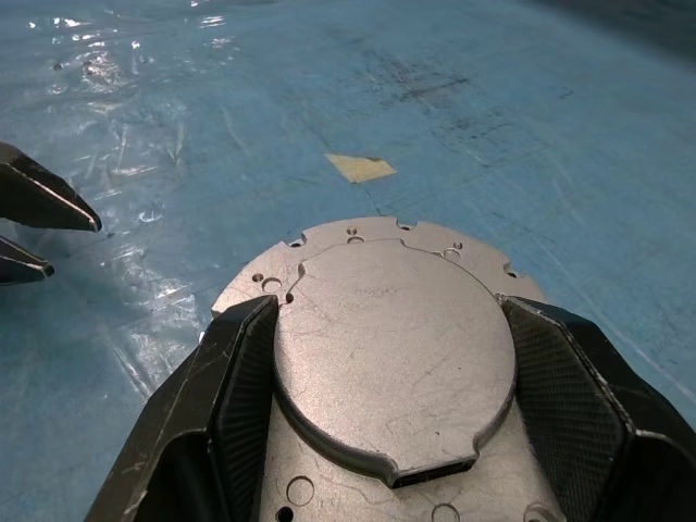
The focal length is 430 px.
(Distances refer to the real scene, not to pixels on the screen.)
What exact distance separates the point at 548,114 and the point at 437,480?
239 mm

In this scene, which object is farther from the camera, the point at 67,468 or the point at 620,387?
the point at 67,468

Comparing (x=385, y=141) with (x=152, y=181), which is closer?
(x=152, y=181)

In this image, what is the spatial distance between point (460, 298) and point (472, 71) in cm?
24.1

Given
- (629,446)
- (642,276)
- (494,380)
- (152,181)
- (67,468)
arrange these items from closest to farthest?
1. (629,446)
2. (494,380)
3. (67,468)
4. (642,276)
5. (152,181)

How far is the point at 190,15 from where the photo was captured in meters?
0.35

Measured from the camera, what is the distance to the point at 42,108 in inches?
9.54

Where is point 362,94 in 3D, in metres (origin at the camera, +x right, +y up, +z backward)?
(0.011, 0.104, -0.263)

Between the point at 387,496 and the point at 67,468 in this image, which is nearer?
the point at 387,496

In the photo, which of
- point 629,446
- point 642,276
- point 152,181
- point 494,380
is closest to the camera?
point 629,446

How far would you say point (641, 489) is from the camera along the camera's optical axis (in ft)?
0.20

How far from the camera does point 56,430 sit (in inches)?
4.97

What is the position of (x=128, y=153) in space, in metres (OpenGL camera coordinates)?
(-0.109, 0.056, -0.216)

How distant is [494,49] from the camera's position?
12.58 inches

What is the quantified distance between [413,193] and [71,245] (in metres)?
0.15

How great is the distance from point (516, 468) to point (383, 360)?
0.105ft

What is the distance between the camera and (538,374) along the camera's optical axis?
0.279ft

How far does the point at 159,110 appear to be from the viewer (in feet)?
0.80

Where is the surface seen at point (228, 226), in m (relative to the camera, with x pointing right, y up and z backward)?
(-0.049, 0.016, -0.183)

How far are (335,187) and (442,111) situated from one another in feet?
0.31

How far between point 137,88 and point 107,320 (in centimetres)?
17.3

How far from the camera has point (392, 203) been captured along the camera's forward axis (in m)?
0.20

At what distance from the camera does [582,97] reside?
0.27 meters
